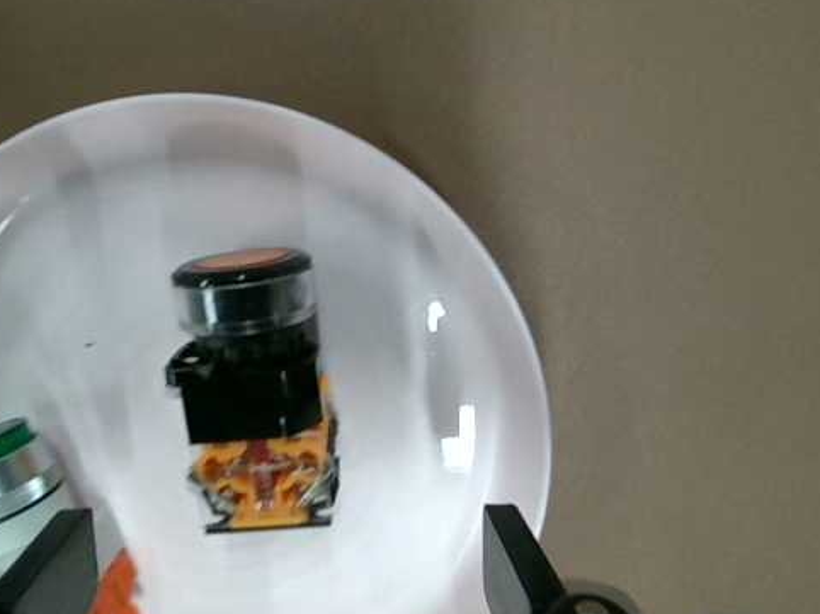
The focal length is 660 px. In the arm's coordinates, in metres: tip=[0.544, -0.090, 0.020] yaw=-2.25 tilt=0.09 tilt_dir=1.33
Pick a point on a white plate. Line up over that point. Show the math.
White plate: pixel (465, 295)
Spot straight below the gripper: (289, 517)
Offset right in the picture ≈ 0.044 m
Offset up in the picture ≈ 0.054 m
Picture right, in the arm's axes = (cos(yaw), sin(yaw)) = (cos(-2.25), sin(-2.25)) = (-0.628, -0.778)
Picture up, in the arm's axes = (-sin(yaw), cos(yaw)) = (0.778, -0.628)
Move = offset right * picture right + offset up * picture up = 0.044 * (-0.628, -0.778) + 0.054 * (0.778, -0.628) = (0.014, -0.068) m
Target = tip + move = (0.544, -0.090) + (0.014, -0.068) = (0.558, -0.158) m
Length of the move = sqrt(0.014^2 + (-0.068)^2) = 0.069 m
Already lined up (within 0.02 m)? 0.069 >= 0.02, so no
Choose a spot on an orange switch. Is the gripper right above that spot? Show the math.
Orange switch: pixel (245, 386)
Spot straight below the gripper: (289, 517)
Offset right in the picture ≈ -0.008 m
Offset up in the picture ≈ 0.036 m
Picture right, in the arm's axes = (cos(yaw), sin(yaw)) = (cos(-2.25), sin(-2.25)) = (-0.628, -0.778)
Picture up, in the arm's axes = (-sin(yaw), cos(yaw)) = (0.778, -0.628)
Move = offset right * picture right + offset up * picture up = -0.008 * (-0.628, -0.778) + 0.036 * (0.778, -0.628) = (0.033, -0.016) m
Target = tip + move = (0.544, -0.090) + (0.033, -0.016) = (0.577, -0.106) m
Length of the move = sqrt(0.033^2 + (-0.016)^2) = 0.037 m
Lined up (within 0.02 m)? 0.037 >= 0.02, so no
